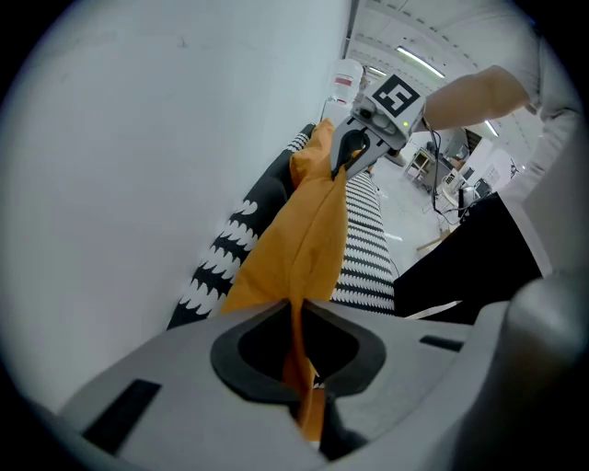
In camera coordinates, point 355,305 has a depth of 47 cm.
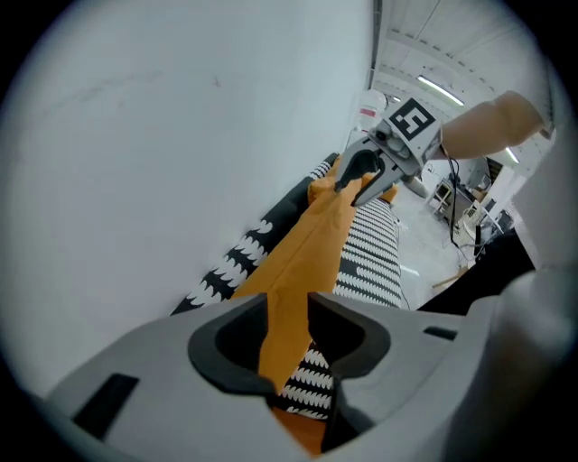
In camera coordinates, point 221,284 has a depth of 23 cm.
